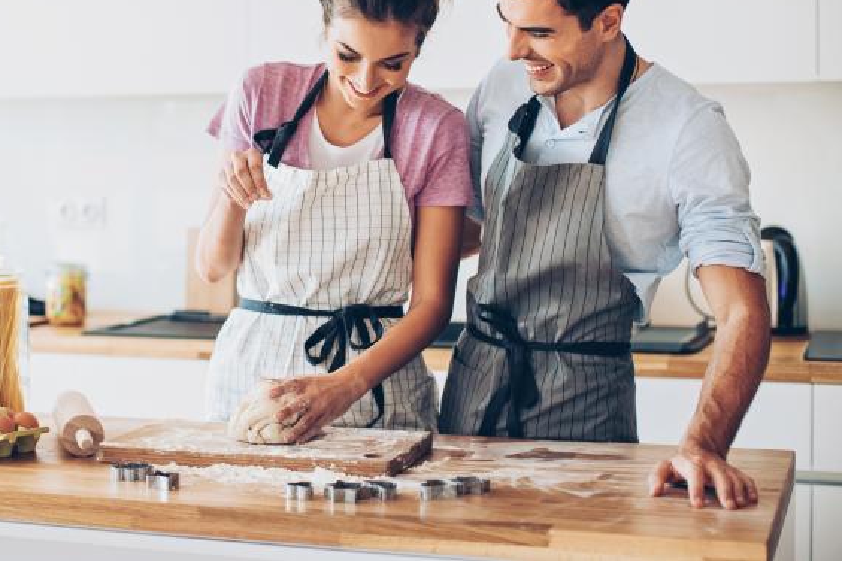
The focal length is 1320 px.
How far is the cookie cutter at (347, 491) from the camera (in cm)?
156.6
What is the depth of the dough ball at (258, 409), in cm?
183.4
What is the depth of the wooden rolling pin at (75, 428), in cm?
185.9
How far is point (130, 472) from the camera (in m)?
1.692
